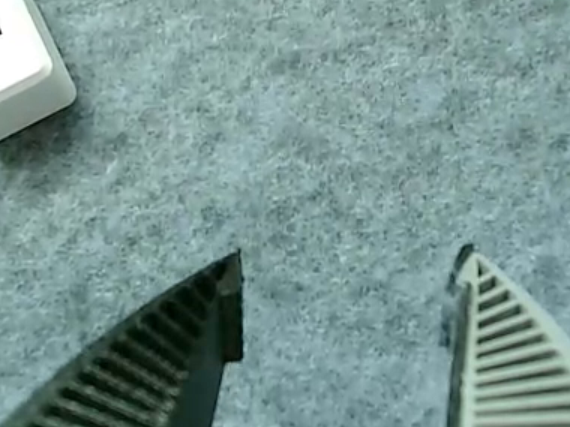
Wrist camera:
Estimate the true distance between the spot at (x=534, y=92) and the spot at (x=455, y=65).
2 centimeters.
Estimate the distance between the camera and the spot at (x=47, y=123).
18 centimeters.
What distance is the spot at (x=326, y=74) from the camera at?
18 centimeters.
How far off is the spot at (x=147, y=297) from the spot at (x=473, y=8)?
11 centimeters.
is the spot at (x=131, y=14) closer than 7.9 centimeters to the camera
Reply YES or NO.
NO.
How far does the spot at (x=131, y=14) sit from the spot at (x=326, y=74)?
6 centimeters.
